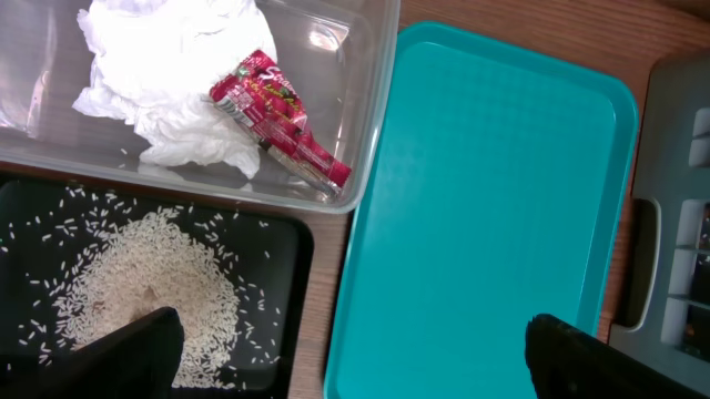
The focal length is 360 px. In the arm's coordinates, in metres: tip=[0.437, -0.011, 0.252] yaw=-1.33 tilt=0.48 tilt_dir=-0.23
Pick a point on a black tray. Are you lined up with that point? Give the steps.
Black tray: pixel (255, 233)
Where the gripper would land: (293, 226)
Offset right in the image ≈ -0.035 m
Offset up in the image ≈ -0.006 m
Image right, in the arm's axes = (cos(yaw), sin(yaw)) = (cos(-1.33), sin(-1.33)) = (0.238, -0.971)
Image up, in the arm's axes = (-sin(yaw), cos(yaw)) = (0.971, 0.238)
Move = offset right × image right + offset up × image up = -0.035 × (0.238, -0.971) + (-0.006) × (0.971, 0.238) = (-0.014, 0.033) m
Target = tip + move = (0.437, -0.011) + (-0.014, 0.033) = (0.423, 0.022) m
Distance to move = √((-0.014)² + 0.033²) = 0.036 m
Lined up (within 0.02 m)? 0.036 ≥ 0.02, so no
